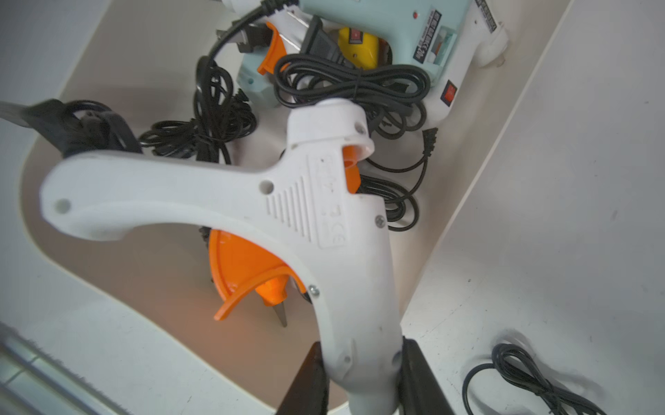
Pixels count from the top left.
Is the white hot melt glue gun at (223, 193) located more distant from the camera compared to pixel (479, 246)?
No.
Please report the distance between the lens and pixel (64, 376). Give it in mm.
241 millimetres.
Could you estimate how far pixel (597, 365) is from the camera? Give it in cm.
20.0 centimetres.
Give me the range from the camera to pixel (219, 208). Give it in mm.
77 millimetres.
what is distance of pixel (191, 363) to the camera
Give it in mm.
235 millimetres.
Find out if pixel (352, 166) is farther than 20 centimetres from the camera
No.
